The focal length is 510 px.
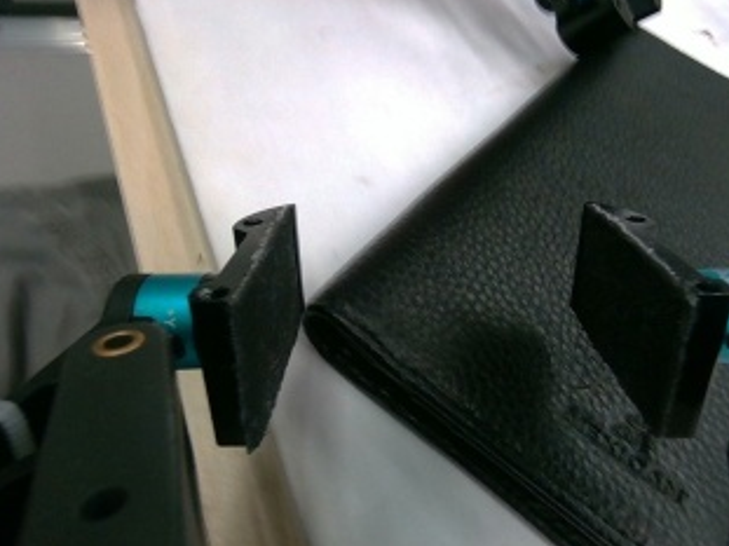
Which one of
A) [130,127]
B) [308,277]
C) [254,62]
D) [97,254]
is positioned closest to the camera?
[308,277]

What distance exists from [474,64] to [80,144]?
917 mm

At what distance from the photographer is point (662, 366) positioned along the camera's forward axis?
77mm

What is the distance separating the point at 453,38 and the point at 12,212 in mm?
210

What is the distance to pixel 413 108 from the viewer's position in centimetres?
17.2

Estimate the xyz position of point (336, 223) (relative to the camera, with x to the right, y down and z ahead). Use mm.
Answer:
(-7, -13, 139)

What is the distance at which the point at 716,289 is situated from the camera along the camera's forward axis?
7.0 cm

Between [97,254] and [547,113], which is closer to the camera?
[547,113]

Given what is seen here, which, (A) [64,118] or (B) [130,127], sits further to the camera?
(A) [64,118]

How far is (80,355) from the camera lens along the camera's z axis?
69 mm

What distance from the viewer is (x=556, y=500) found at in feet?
0.31

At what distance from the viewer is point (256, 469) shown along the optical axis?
10.4 cm

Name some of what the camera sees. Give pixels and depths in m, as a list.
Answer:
- black wallet [523,251]: 0.124 m

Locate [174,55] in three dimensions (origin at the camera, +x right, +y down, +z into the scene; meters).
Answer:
(-0.061, -0.070, 0.167)

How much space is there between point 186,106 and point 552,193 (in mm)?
110

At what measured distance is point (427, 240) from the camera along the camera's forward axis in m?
0.12

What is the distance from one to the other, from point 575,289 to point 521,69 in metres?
0.12

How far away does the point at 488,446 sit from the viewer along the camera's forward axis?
98 mm
